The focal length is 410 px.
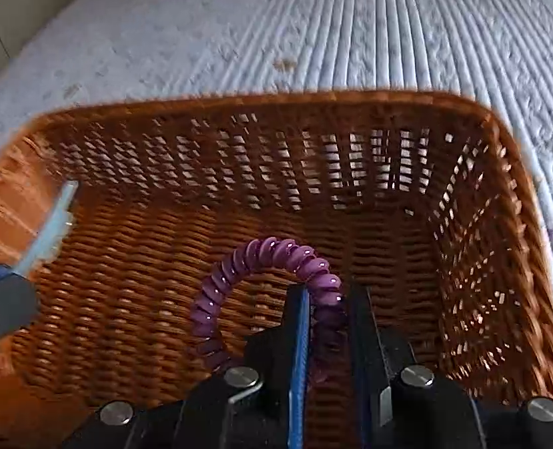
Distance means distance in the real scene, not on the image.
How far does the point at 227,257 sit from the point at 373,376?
0.242ft

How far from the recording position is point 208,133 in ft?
0.679

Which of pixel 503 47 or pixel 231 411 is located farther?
pixel 503 47

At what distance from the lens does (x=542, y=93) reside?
0.256 metres

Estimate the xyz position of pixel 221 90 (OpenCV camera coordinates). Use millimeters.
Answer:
(-46, -106, 314)

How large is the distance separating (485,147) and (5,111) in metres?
0.467

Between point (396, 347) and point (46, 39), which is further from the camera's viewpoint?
point (46, 39)

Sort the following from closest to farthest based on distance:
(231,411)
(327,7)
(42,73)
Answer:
1. (231,411)
2. (327,7)
3. (42,73)

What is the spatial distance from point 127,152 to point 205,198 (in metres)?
0.054

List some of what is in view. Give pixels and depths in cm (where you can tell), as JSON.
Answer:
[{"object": "purple spiral hair tie", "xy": [262, 262]}, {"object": "hair clip", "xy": [52, 229]}, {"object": "basket", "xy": [495, 215], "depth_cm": 14.2}]

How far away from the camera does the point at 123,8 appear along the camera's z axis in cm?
47.6

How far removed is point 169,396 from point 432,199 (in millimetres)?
158

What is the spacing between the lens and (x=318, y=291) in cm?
12.5

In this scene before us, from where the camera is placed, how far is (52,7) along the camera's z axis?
46.31 inches

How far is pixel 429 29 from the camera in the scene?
325 millimetres

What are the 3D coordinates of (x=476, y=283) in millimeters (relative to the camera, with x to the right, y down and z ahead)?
(78, 24, 147)

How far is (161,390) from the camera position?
173mm

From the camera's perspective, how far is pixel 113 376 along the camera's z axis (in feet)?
0.587
